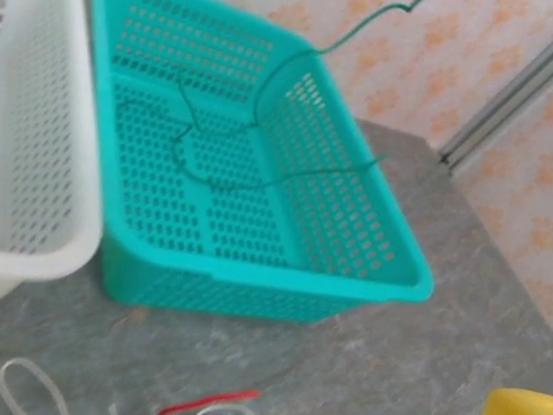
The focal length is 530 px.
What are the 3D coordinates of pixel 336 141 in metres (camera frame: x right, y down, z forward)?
(0.057, -0.064, 0.528)

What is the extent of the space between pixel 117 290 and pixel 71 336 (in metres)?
0.042

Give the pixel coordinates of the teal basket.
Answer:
(257,286)

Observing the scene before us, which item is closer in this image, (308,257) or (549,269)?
(308,257)

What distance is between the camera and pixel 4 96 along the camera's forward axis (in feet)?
1.409

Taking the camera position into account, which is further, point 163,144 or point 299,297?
point 163,144

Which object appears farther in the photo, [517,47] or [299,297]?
[517,47]

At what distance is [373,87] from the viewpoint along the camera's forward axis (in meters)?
0.780

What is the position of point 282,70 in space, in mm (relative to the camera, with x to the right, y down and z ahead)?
(6, -156, 611)

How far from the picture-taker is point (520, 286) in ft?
2.414

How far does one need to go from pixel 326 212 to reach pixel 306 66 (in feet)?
0.603

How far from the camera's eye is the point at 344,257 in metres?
0.476

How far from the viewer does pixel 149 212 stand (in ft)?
1.459

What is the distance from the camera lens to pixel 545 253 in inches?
32.22

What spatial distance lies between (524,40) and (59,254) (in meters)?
0.764

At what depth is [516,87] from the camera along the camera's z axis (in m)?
0.859

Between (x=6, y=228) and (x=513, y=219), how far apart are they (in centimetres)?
75.7

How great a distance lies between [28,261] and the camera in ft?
0.774
